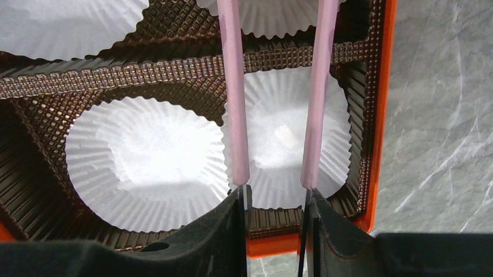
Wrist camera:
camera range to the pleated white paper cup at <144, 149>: 18.6 centimetres
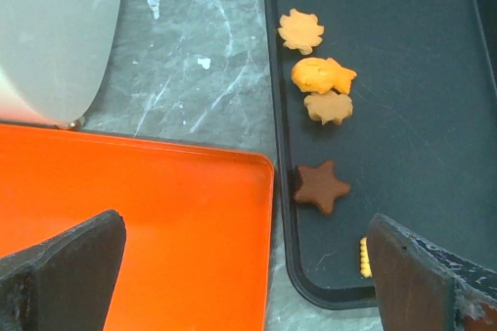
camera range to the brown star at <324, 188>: 35.8 centimetres
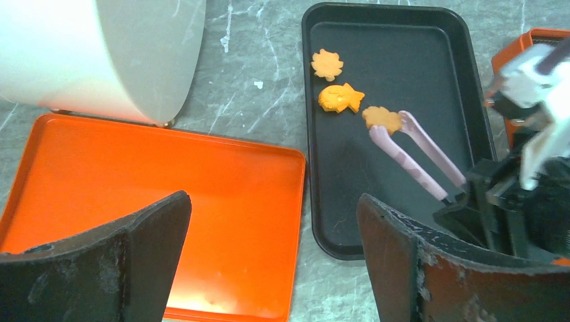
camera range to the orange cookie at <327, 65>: 38.5 centimetres
